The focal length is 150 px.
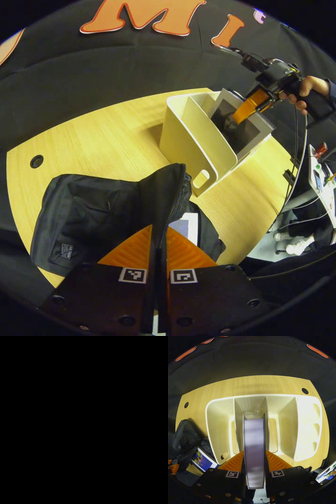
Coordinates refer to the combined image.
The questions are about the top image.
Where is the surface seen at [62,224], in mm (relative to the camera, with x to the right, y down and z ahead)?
(-223, 139, 240)

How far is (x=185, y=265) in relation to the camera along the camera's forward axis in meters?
0.074

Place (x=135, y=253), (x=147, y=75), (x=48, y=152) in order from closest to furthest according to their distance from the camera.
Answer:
(x=135, y=253), (x=48, y=152), (x=147, y=75)

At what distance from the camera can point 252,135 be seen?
29.5cm

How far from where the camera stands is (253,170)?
0.519 m

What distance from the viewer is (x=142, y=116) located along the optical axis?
555 mm

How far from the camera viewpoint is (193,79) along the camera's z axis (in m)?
0.628

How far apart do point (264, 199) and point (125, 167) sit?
0.503 meters

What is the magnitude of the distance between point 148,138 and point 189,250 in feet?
1.482

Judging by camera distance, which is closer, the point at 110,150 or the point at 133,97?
the point at 110,150

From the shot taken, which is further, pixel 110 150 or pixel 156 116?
pixel 156 116

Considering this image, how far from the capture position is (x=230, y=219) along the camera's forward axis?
1.288ft

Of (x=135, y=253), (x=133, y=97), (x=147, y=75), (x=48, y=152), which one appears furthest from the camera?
(x=133, y=97)

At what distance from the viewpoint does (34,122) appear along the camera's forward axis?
356 millimetres

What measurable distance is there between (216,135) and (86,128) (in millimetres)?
451

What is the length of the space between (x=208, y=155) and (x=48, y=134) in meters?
0.601

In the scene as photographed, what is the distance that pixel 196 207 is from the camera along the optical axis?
1.085 feet

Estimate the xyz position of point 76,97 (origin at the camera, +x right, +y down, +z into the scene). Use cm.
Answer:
(-31.4, -28.8, 39.8)

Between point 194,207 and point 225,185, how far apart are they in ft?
0.583

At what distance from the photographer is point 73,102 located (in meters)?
0.412

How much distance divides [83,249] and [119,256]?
0.250 meters

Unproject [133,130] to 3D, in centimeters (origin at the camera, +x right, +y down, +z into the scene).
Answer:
(-11.9, -15.1, 50.7)
